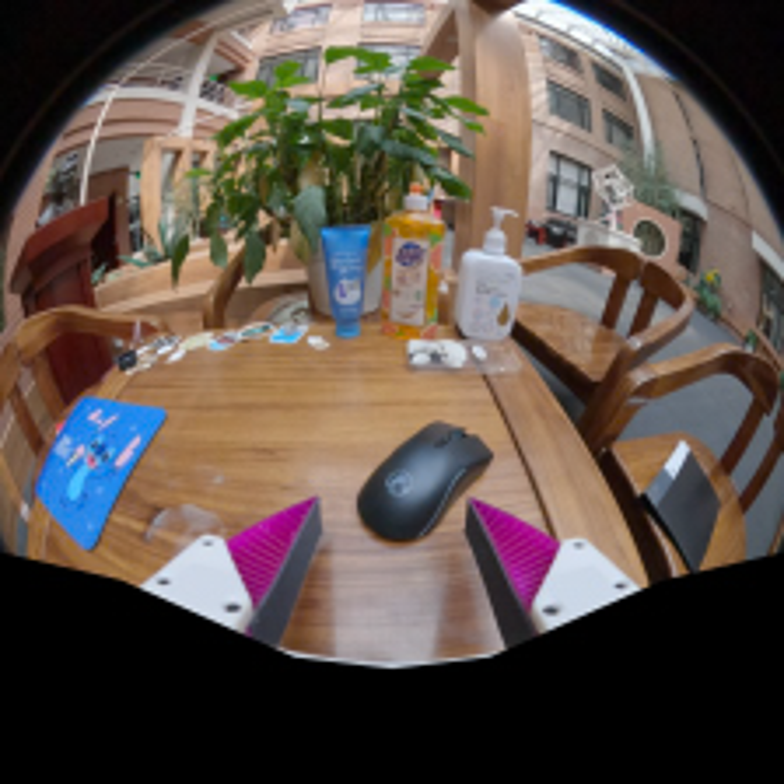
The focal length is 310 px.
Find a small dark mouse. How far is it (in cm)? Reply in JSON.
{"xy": [414, 484], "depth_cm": 20.4}
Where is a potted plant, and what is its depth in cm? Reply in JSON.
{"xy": [292, 166], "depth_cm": 61.3}
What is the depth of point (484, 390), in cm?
34.9
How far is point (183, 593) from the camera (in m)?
0.060
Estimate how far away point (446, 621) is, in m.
0.149
